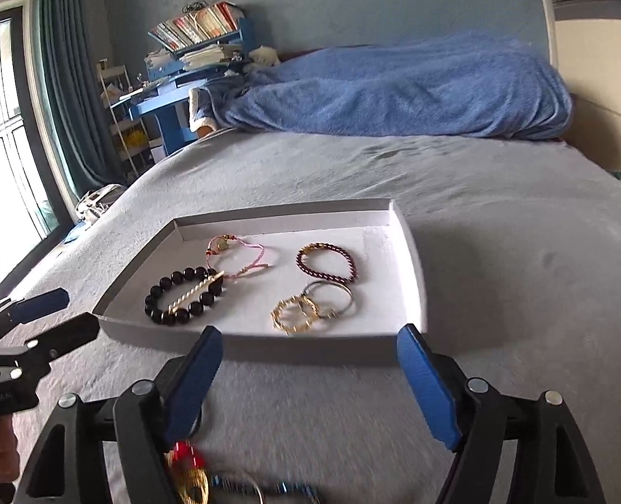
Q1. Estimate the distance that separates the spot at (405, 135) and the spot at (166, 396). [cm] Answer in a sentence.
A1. My estimate is 89.4 centimeters.

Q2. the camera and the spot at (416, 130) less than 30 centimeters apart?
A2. no

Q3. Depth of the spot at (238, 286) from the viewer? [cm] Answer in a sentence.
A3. It's about 27.8 centimeters away.

